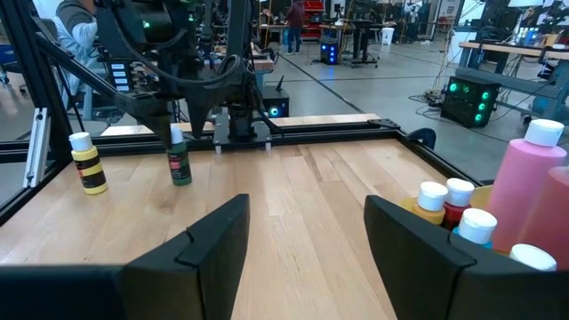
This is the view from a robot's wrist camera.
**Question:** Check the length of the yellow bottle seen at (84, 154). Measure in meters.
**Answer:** Around 0.102 meters.

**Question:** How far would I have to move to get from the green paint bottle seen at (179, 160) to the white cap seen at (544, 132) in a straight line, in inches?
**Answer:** Around 19.1 inches.

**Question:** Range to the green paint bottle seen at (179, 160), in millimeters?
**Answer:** Around 480 millimeters.

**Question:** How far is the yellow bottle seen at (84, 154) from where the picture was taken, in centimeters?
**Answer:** Around 44.4 centimeters.

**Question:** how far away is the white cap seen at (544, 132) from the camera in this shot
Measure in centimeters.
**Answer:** Around 30.3 centimeters.

